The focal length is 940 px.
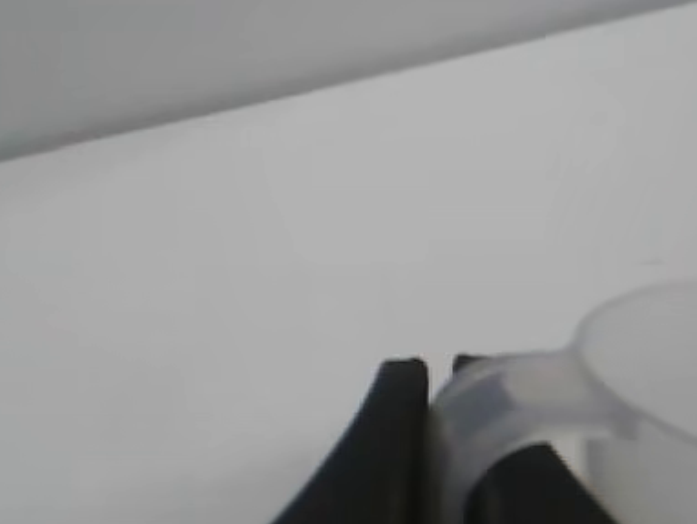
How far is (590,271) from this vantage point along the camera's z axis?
0.260 meters

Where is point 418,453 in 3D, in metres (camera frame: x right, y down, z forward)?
(0.007, 0.019, 0.097)

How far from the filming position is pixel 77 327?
29.2cm

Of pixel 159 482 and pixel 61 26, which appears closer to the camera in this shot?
pixel 159 482

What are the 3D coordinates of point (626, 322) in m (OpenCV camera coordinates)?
(0.073, 0.016, 0.244)

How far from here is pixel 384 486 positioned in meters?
0.089

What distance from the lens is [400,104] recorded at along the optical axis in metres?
0.348

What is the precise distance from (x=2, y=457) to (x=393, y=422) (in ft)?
0.612

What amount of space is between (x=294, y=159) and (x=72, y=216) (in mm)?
79

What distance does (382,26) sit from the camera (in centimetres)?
38.5

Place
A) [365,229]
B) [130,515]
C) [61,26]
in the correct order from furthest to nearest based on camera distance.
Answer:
[61,26] → [365,229] → [130,515]

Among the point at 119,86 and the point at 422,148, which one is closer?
the point at 422,148

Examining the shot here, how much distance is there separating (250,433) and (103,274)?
0.092 meters

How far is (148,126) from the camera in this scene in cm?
39.4

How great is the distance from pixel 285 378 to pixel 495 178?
9.8 cm

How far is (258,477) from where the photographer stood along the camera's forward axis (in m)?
0.233

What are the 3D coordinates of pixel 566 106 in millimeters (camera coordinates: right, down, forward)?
(76, -55, 324)

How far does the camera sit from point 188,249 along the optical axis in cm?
31.0

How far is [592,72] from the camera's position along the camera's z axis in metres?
0.338

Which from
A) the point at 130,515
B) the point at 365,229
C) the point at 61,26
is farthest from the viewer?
the point at 61,26

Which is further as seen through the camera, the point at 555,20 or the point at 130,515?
the point at 555,20

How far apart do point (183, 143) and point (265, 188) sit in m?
0.052

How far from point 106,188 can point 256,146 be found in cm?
5.5
